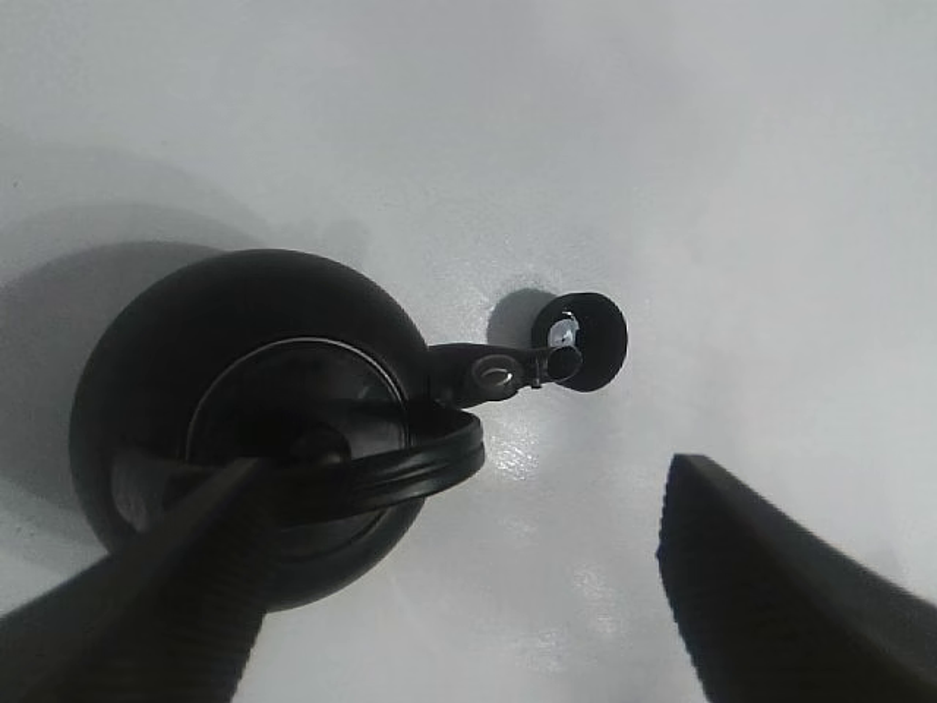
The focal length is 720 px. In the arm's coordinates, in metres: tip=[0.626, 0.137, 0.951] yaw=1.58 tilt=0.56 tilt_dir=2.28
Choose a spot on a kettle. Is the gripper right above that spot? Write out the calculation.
Kettle: pixel (251, 425)
Where the gripper would land: (297, 416)
Offset right in the picture ~ -0.014 m
Offset up in the picture ~ -0.003 m
Picture right, in the arm's axes = (cos(yaw), sin(yaw)) = (cos(1.58), sin(1.58)) = (-0.009, 1.000)
Picture up, in the arm's axes = (-sin(yaw), cos(yaw)) = (-1.000, -0.009)
Move = offset right * picture right + offset up * picture up = -0.014 * (-0.009, 1.000) + (-0.003) * (-1.000, -0.009) = (0.003, -0.014) m
Goal = tip + move = (0.626, 0.137) + (0.003, -0.014) = (0.629, 0.123) m
Length of the move = sqrt(0.003**2 + (-0.014)**2) = 0.014 m
Lined up (within 0.02 m)? 0.014 < 0.02, so yes
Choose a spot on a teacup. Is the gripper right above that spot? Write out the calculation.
Teacup: pixel (586, 341)
Where the gripper would land: (297, 416)
Offset right in the picture ~ 0.163 m
Offset up in the picture ~ 0.018 m
Picture right, in the arm's axes = (cos(yaw), sin(yaw)) = (cos(1.58), sin(1.58)) = (-0.009, 1.000)
Picture up, in the arm's axes = (-sin(yaw), cos(yaw)) = (-1.000, -0.009)
Move = offset right * picture right + offset up * picture up = 0.163 * (-0.009, 1.000) + 0.018 * (-1.000, -0.009) = (-0.019, 0.163) m
Goal = tip + move = (0.626, 0.137) + (-0.019, 0.163) = (0.607, 0.300) m
Length of the move = sqrt((-0.019)**2 + 0.163**2) = 0.164 m
Lined up (within 0.02 m)? 0.164 >= 0.02, so no
